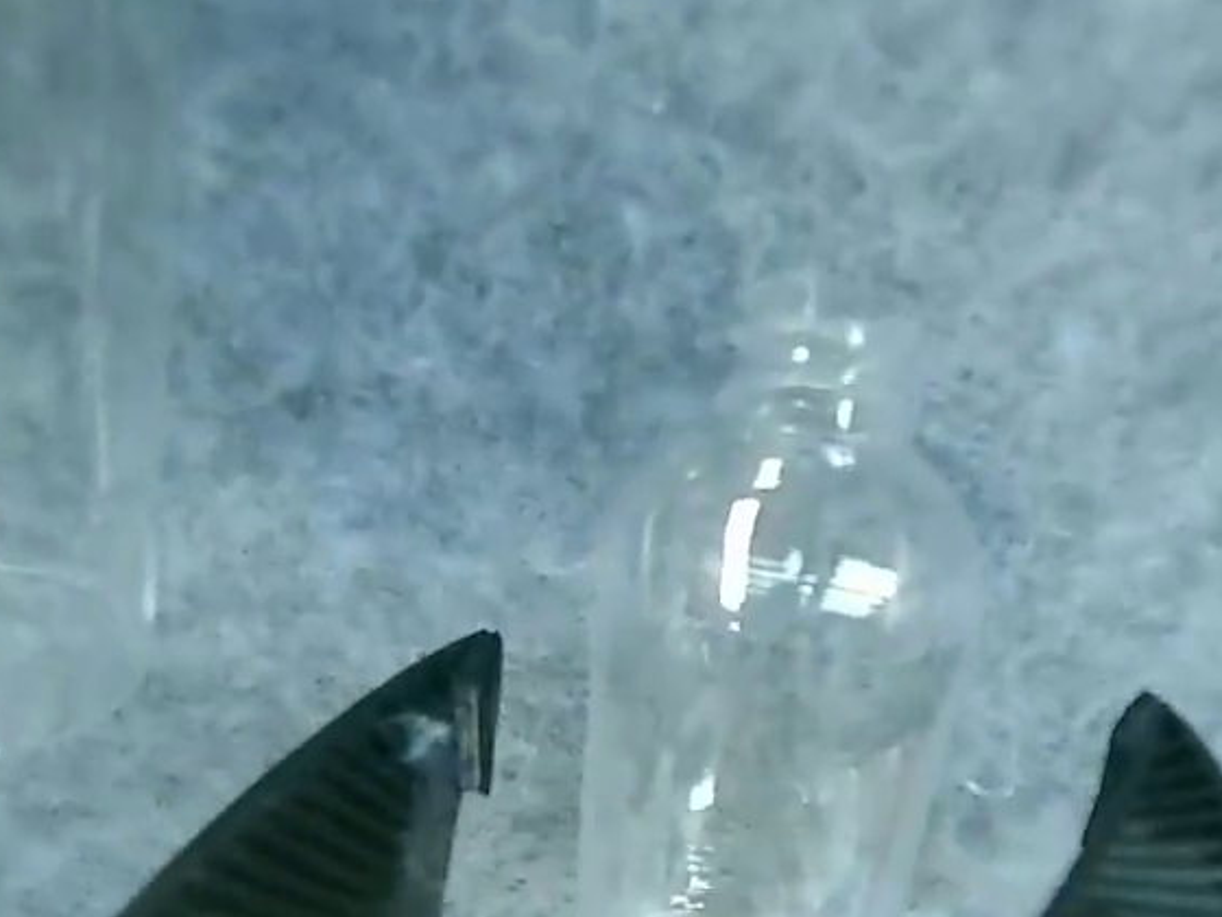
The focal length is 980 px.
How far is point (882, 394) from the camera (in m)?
0.12
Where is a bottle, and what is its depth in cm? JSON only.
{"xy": [786, 616], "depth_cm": 13.1}
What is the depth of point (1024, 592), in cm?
13.3
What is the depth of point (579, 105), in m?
0.11
